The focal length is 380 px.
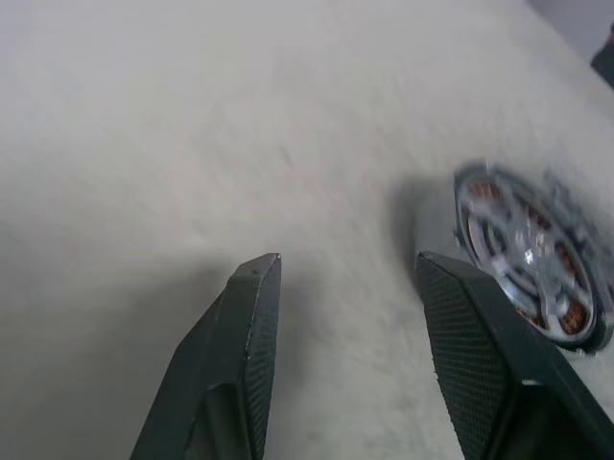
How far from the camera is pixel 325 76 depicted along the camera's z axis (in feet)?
0.70

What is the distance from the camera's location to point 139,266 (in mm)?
112

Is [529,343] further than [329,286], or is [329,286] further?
[329,286]

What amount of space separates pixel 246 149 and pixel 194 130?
22 millimetres

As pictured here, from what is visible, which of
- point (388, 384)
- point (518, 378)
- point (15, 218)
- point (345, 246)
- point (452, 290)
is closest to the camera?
point (518, 378)

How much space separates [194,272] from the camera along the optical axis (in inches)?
4.68

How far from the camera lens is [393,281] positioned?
0.15 metres

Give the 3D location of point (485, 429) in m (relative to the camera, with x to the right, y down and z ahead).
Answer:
(0.031, 0.035, 0.065)

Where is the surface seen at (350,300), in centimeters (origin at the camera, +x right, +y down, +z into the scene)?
(1.6, 2.6, 13.8)

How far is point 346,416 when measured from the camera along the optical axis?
4.38 inches

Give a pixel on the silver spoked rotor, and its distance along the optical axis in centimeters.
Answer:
(518,252), 16.5 centimeters

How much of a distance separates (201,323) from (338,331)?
6.7 centimetres

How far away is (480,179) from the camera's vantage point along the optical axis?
19.0cm

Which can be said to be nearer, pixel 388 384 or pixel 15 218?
pixel 15 218

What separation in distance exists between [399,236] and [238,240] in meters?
0.07

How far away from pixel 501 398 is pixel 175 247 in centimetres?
9.8

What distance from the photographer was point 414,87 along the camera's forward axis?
0.26m

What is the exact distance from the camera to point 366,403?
0.384 feet
